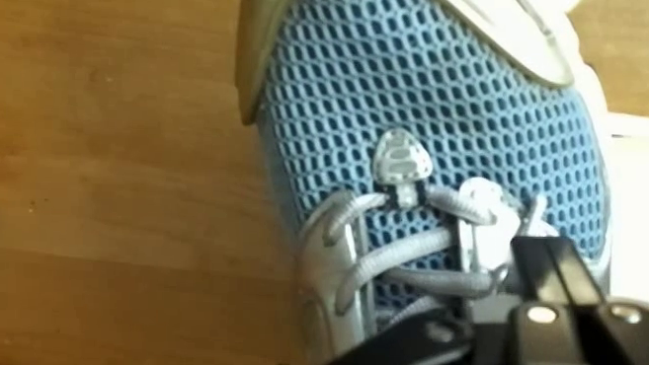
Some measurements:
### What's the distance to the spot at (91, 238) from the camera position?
336 mm

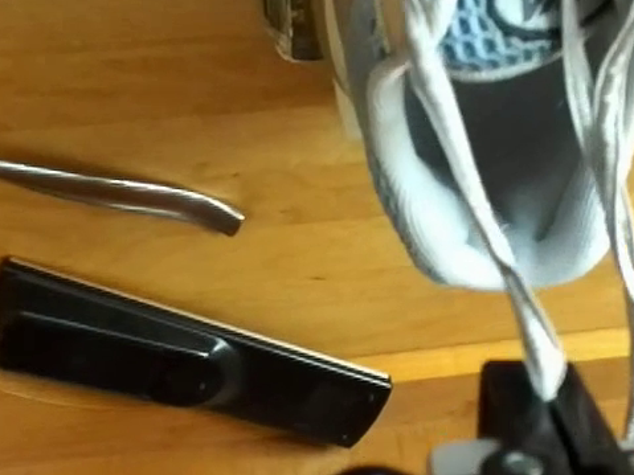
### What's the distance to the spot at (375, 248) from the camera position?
449 mm

